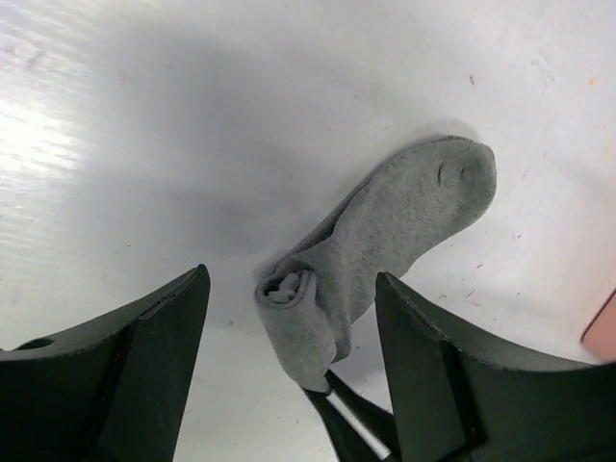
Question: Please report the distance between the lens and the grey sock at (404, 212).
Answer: Close to 0.242 m.

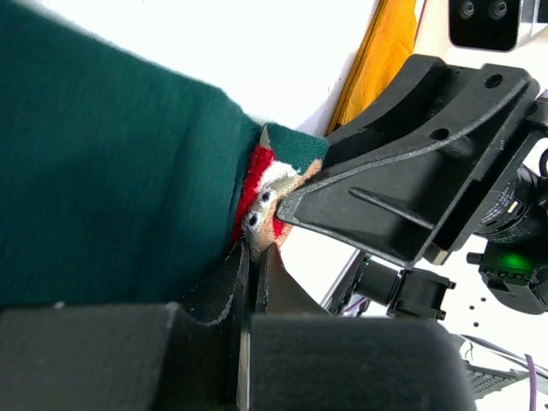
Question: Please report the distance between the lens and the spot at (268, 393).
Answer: Close to 0.029 m.

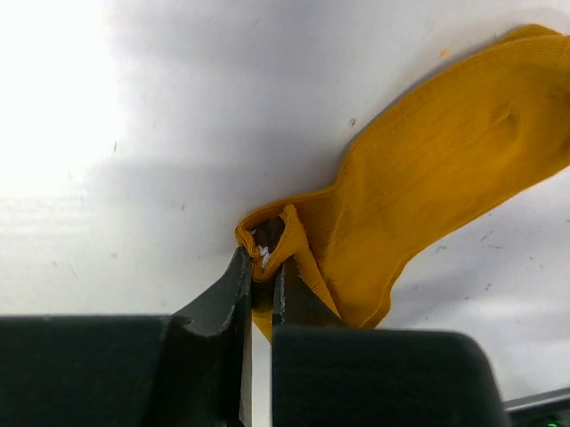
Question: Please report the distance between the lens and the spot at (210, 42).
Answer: Close to 0.110 m.

